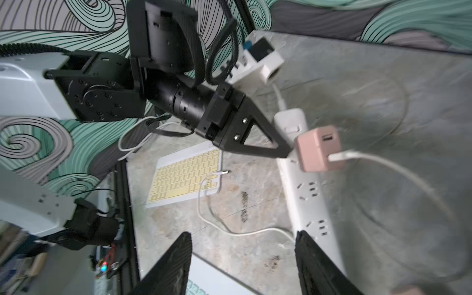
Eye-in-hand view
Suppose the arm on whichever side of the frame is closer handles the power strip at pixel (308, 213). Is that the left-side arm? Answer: no
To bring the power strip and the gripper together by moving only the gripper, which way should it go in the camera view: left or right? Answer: right
